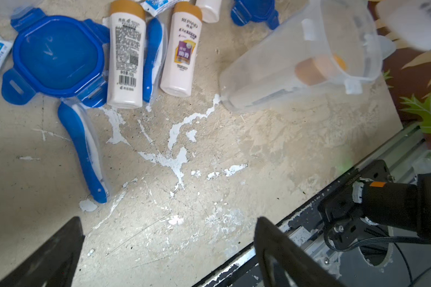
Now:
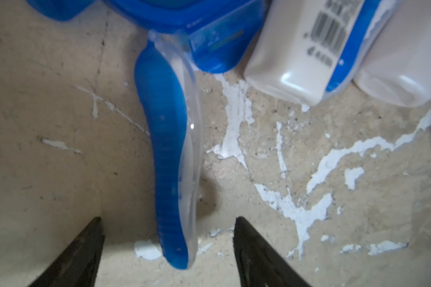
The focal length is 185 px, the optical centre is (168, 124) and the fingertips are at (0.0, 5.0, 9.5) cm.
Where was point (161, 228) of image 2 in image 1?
[87, 182]
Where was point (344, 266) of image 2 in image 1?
[215, 187]
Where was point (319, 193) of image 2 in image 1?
[177, 148]
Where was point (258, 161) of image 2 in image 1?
[135, 140]
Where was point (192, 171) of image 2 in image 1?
[96, 150]
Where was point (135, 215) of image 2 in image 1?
[76, 185]
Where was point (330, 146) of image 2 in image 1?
[171, 123]
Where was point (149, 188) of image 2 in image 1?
[80, 169]
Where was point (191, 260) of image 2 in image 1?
[108, 194]
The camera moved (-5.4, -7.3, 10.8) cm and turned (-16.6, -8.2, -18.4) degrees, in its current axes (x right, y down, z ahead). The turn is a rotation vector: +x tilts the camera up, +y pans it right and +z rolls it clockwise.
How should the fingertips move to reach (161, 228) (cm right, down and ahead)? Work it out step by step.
Match in image 1: (87, 182)
Lens distortion: small
Corrected for the turn = (87, 182) rotated by (16.6, 8.2, 18.4) degrees = (114, 104)
Shift in y = 104 - 228 = -124 px
Pixels from centre = 104 - 124 = -20 px
Depth = (focal length × move down - pixels from centre × move ahead) / shift = (185 × (-7.3) - (-20) × 10.8) / (-124) = (-1350.5 - (-216)) / (-124) = -1134.5 / (-124) = 9.1 cm
Right of the camera ≈ -0.4 cm
Down from the camera ≈ 4.8 cm
Offset = (right, down, depth) - fingertips = (-0.4, 4.8, 9.1) - (0.0, 5.0, 9.5) = (-0.4, -0.2, -0.4) cm
Would closing now pinch that exact spot? yes
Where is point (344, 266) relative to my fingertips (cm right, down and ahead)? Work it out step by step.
Match in image 1: (215, 187)
Lens distortion: small
Corrected for the turn = (215, 187) rotated by (16.6, 8.2, 18.4) degrees = (226, 148)
Shift in x = 226 - 344 = -118 px
Pixels from centre = 226 - 168 = 58 px
Depth = (focal length × move right - pixels from centre × move ahead) / shift = (185 × (-5.4) - 58 × 10.8) / (-118) = (-999 - 626.4) / (-118) = -1625.4 / (-118) = 13.8 cm
Right of the camera ≈ 13.2 cm
Down from the camera ≈ 10.0 cm
Offset = (right, down, depth) - fingertips = (13.2, 10.0, 13.8) - (0.0, 5.0, 9.5) = (13.2, 5.0, 4.3) cm
Would closing now pinch that exact spot? no
